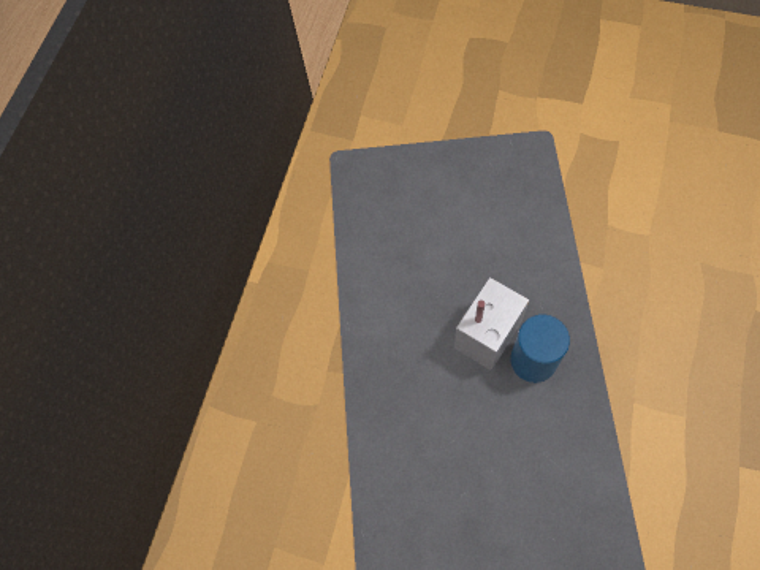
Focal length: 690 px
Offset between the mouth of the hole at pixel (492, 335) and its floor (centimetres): 0.5 centimeters
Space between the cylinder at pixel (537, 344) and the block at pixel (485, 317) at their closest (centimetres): 0.8 centimeters
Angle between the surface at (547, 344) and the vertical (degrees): 90 degrees
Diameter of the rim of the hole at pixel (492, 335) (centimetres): 1.5 centimeters
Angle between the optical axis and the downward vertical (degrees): 23 degrees
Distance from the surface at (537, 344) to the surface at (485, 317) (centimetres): 6.2 centimeters
